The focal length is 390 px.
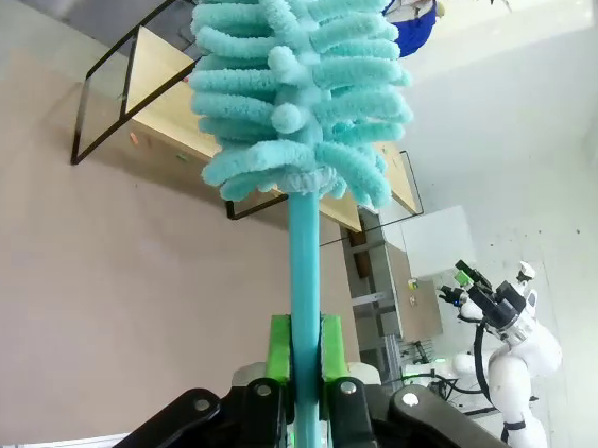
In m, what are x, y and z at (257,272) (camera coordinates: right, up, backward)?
(-0.101, -0.117, -0.931)

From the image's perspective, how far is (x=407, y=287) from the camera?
2318 millimetres

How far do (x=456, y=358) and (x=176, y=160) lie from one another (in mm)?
1802

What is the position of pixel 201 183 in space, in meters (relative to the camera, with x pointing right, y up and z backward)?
(-0.218, 0.092, -0.843)

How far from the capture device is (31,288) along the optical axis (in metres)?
0.449

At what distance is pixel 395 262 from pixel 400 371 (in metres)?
0.646

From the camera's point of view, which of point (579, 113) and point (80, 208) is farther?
point (579, 113)

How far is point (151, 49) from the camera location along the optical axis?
1.864ft

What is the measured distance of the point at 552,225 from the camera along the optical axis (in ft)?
9.971

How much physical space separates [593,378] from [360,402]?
3757 millimetres

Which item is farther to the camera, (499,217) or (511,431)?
(499,217)

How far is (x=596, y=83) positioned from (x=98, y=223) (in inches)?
120.55

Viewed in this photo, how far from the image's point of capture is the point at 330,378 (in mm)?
120

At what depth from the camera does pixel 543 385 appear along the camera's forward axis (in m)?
2.779

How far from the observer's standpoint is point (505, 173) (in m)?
3.405

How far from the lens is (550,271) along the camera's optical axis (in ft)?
9.742

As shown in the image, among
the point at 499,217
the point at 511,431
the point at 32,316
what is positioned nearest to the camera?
the point at 32,316

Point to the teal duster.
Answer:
(300,85)
